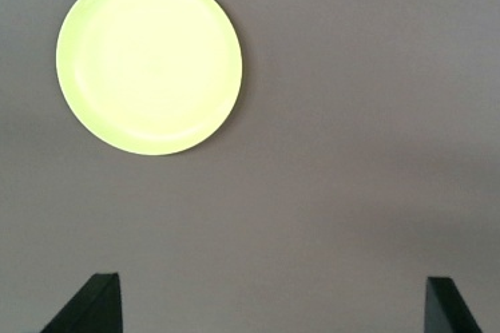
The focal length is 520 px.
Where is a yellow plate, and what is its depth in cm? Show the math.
Position in the image: (147, 59)
Endpoints: (56, 62), (241, 62)
Size in the image = 241 - 56 = 185 px
Real size ≈ 18.4 cm
Distance from the camera = focal length · real size / size in the image = 520 · 18.4 / 185 = 51.7 cm
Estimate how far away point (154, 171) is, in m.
0.542
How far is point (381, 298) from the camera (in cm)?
56.8
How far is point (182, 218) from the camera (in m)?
0.550
